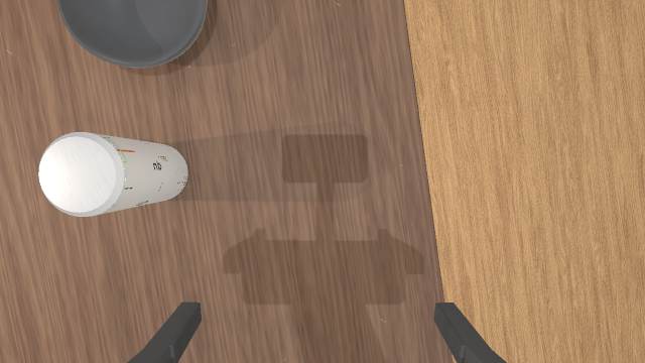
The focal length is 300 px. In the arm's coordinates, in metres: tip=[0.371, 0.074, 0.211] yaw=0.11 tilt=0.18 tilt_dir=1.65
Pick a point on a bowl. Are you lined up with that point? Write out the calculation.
Bowl: pixel (134, 28)
Spot straight below the gripper: (318, 224)
Offset right in the image: about -0.208 m
Offset up in the image: about 0.224 m
Image right, in the arm's axes = (cos(yaw), sin(yaw)) = (cos(0.11), sin(0.11)) = (0.994, 0.110)
Image up, in the arm's axes = (-sin(yaw), cos(yaw)) = (-0.110, 0.994)
Move = offset right * image right + offset up * image up = -0.208 * (0.994, 0.110) + 0.224 * (-0.110, 0.994) = (-0.231, 0.200) m
Goal = tip + move = (0.371, 0.074) + (-0.231, 0.200) = (0.140, 0.274) m
Length of the move = sqrt((-0.231)^2 + 0.200^2) = 0.306 m
Lined up (within 0.02 m)? 0.306 >= 0.02, so no
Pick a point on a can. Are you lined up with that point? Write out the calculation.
Can: pixel (109, 173)
Spot straight below the gripper: (318, 224)
Offset right in the image: about -0.159 m
Offset up in the image: about 0.063 m
Image right, in the arm's axes = (cos(yaw), sin(yaw)) = (cos(0.11), sin(0.11)) = (0.994, 0.110)
Image up, in the arm's axes = (-sin(yaw), cos(yaw)) = (-0.110, 0.994)
Move = offset right * image right + offset up * image up = -0.159 * (0.994, 0.110) + 0.063 * (-0.110, 0.994) = (-0.165, 0.045) m
Goal = tip + move = (0.371, 0.074) + (-0.165, 0.045) = (0.206, 0.119) m
Length of the move = sqrt((-0.165)^2 + 0.045^2) = 0.171 m
Lined up (within 0.02 m)? 0.171 >= 0.02, so no
